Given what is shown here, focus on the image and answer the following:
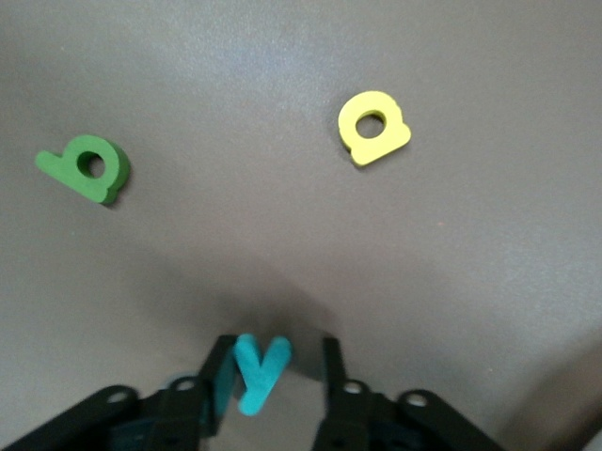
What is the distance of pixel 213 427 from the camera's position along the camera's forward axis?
0.427 ft

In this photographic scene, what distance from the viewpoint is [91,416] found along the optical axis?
0.333 feet

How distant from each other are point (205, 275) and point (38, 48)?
0.116m

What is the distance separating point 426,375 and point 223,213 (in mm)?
110

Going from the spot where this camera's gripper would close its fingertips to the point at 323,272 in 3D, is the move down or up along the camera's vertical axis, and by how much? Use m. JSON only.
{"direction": "up", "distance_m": 0.041}

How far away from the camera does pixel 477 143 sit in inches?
5.76

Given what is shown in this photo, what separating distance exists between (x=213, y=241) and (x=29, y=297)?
0.283ft

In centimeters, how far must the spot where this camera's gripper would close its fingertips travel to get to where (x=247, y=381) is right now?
1.9

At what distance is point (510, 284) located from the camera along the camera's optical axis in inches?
5.93

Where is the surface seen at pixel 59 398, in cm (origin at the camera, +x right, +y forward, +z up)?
(-10.9, 16.1, -7.7)

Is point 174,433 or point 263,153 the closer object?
point 174,433

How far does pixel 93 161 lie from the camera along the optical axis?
0.494 ft

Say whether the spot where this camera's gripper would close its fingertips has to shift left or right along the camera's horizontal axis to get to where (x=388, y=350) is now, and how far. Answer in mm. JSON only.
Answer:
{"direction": "right", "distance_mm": 47}

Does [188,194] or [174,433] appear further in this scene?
[188,194]

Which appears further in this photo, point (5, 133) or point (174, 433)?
point (5, 133)

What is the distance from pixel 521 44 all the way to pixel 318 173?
0.311ft

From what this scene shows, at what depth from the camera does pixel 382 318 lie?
154mm

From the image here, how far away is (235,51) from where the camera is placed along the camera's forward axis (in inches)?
5.76

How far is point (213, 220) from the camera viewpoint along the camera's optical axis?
15.2 centimetres

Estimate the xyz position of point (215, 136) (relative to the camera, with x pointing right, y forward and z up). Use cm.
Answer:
(-3.6, 14.9, 3.7)

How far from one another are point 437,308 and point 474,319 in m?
0.016

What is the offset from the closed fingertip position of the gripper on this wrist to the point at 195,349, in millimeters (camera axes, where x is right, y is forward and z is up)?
(-36, -6, 6)

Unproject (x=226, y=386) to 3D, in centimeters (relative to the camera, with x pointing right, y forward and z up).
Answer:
(-3.2, 14.9, -6.6)

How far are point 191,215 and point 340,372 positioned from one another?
3.38 inches

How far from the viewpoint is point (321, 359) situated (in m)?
0.156
